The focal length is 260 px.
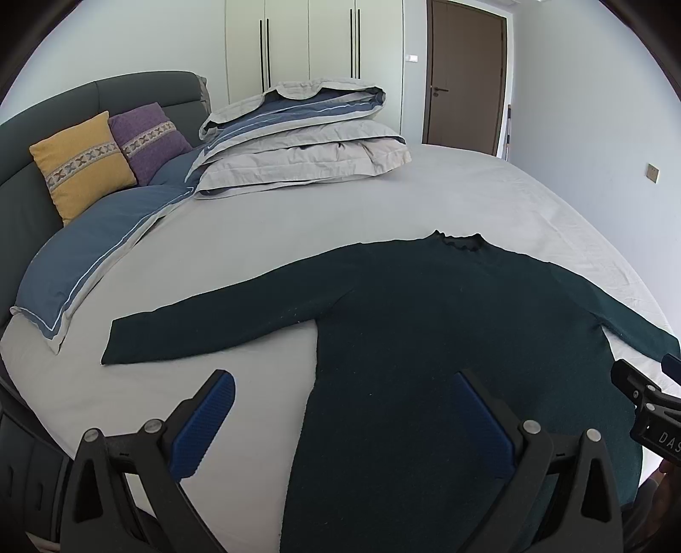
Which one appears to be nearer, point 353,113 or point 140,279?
point 140,279

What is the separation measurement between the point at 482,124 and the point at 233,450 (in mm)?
3111

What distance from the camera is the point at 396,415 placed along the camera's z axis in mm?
230

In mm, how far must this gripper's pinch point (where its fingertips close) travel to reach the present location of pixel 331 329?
189

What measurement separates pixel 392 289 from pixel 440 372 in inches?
5.40

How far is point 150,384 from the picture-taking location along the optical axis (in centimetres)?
26.0

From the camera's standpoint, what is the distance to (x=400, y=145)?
681mm

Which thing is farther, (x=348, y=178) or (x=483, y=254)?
(x=348, y=178)

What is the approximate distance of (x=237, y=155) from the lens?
2.324 feet

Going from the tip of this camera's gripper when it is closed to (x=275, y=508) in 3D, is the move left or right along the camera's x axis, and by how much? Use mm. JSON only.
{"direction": "left", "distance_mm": 59}

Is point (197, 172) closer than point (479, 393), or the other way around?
point (479, 393)

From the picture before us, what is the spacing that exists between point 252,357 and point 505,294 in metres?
0.372

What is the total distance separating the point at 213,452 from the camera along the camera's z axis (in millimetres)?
207

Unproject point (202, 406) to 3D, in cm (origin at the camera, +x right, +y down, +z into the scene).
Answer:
(-5.3, 4.3, 8.4)

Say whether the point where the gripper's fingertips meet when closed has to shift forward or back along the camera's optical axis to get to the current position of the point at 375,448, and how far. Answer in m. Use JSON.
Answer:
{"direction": "forward", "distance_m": 0.075}

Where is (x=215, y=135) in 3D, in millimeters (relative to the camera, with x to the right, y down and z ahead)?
(-462, -581, 753)

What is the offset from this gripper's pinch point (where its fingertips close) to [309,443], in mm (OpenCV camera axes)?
(-29, 103, 82)

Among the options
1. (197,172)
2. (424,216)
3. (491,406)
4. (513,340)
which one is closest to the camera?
(491,406)

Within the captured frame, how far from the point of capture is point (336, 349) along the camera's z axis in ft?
0.972

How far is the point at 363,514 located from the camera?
0.530ft

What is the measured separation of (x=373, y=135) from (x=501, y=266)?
0.543 meters

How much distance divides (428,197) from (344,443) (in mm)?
635

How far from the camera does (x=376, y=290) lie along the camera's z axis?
36.1 centimetres

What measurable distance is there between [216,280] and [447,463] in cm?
42.4

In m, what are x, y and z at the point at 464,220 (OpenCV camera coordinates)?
(0.292, -0.173, 0.553)

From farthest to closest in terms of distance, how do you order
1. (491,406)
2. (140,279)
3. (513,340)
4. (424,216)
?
1. (424,216)
2. (140,279)
3. (513,340)
4. (491,406)

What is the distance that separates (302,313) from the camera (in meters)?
0.332
